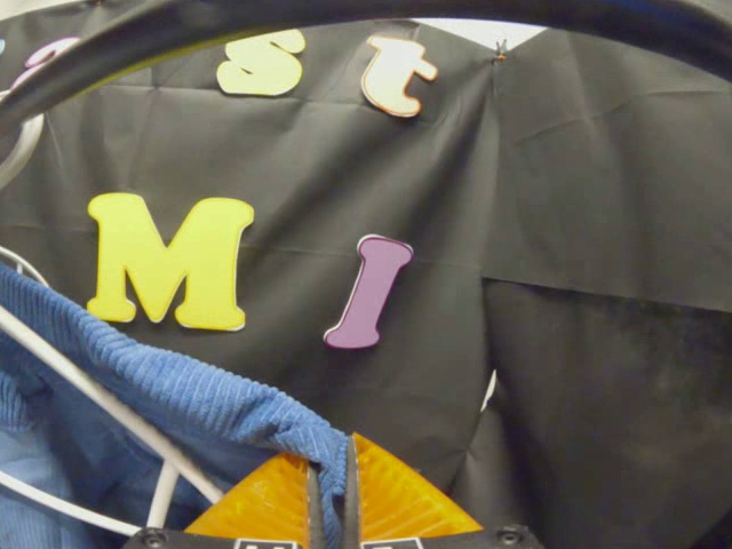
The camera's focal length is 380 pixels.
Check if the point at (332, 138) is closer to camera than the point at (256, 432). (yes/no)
no
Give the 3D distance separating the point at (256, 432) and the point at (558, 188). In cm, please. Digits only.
75.4
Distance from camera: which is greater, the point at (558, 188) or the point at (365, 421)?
point at (365, 421)
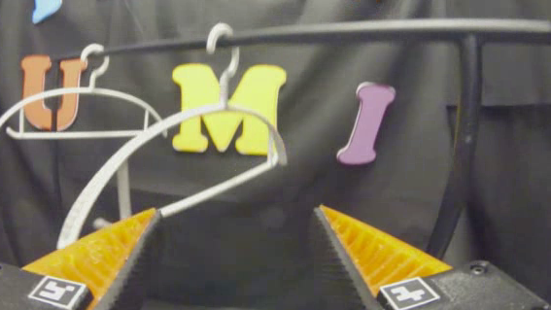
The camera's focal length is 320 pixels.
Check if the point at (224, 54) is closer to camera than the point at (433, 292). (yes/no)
no
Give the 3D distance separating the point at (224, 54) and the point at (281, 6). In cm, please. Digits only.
24.0
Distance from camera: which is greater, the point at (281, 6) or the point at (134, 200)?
point at (134, 200)
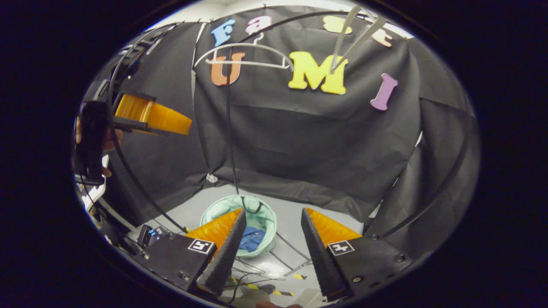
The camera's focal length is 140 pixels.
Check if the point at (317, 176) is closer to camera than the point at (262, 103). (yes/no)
no
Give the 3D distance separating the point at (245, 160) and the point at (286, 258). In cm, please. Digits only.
108.4
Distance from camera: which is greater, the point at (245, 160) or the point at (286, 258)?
point at (245, 160)
